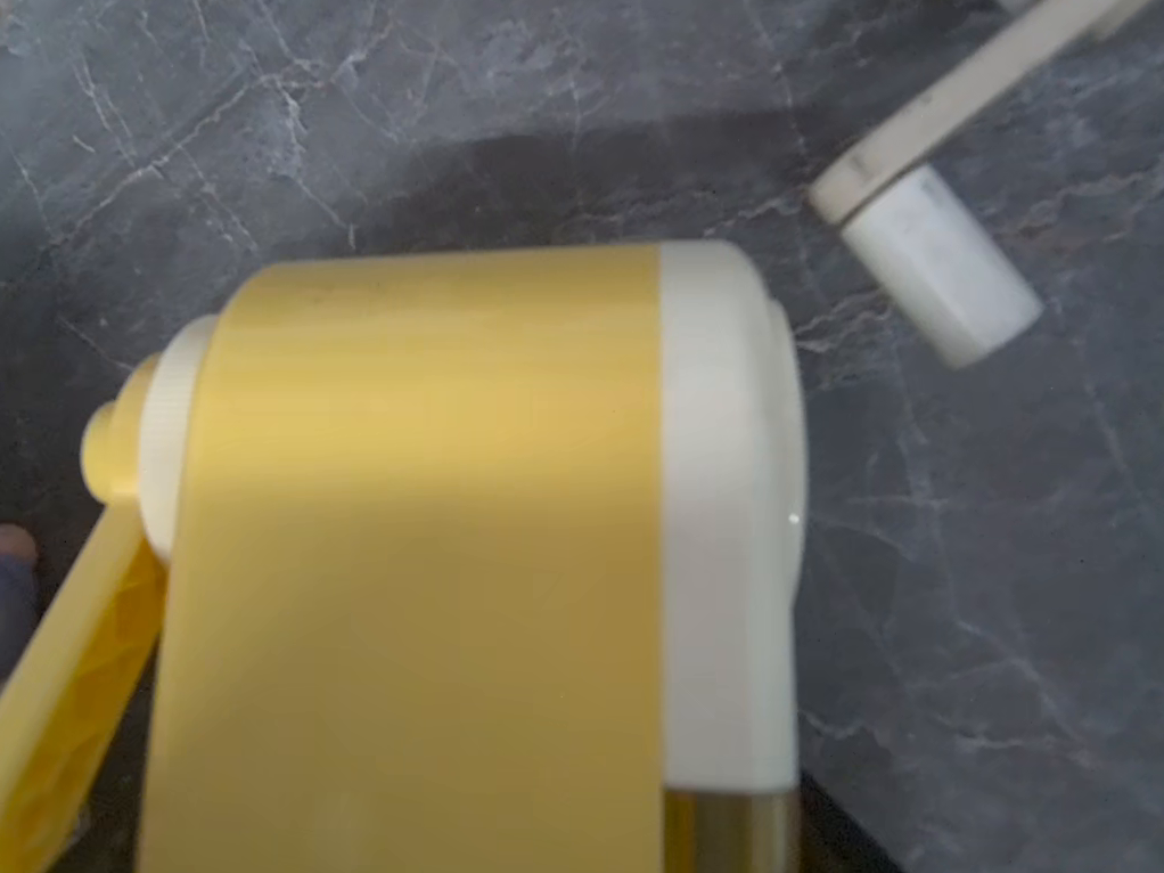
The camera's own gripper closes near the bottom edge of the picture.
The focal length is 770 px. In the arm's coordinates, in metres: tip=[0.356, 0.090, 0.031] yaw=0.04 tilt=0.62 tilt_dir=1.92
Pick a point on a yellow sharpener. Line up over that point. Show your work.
Yellow sharpener: at (419, 623)
Going straight down, the gripper lands at: (485, 840)
Gap right in the image ≈ 0.000 m
Gap up in the image ≈ 0.029 m
Image right, in the arm's axes = (cos(yaw), sin(yaw)) = (cos(0.04), sin(0.04)) = (0.999, 0.040)
Image up, in the arm's axes = (-sin(yaw), cos(yaw)) = (-0.040, 0.999)
Move = gap right * image right + gap up * image up = 0.000 * (0.999, 0.040) + 0.029 * (-0.040, 0.999) = (-0.001, 0.029) m
Goal = tip + move = (0.356, 0.090) + (-0.001, 0.029) = (0.355, 0.119) m
Length of the move = sqrt((-0.001)^2 + 0.029^2) = 0.029 m
Already lined up (within 0.02 m)? 0.029 >= 0.02, so no
